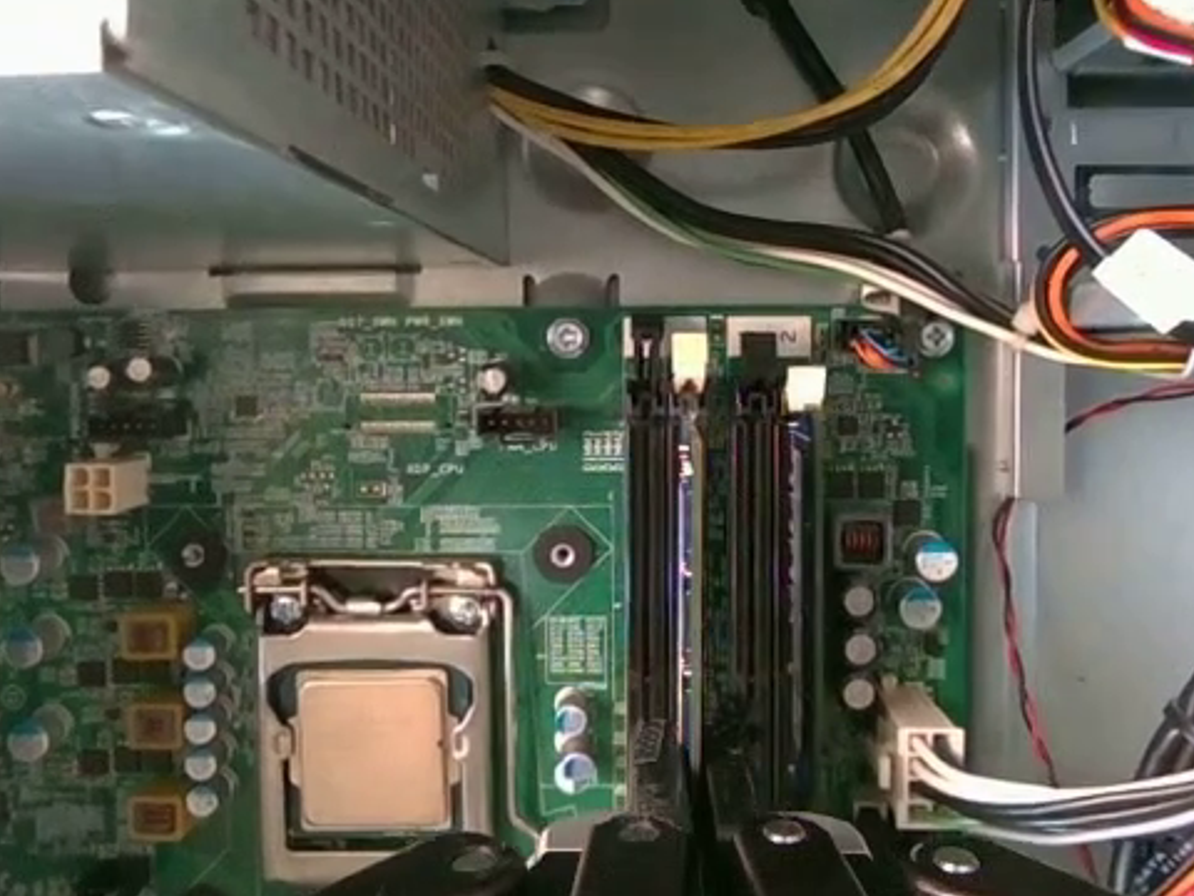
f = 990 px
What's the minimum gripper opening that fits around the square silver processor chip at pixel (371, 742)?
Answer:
~31 mm
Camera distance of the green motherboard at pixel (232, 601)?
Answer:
~198 mm
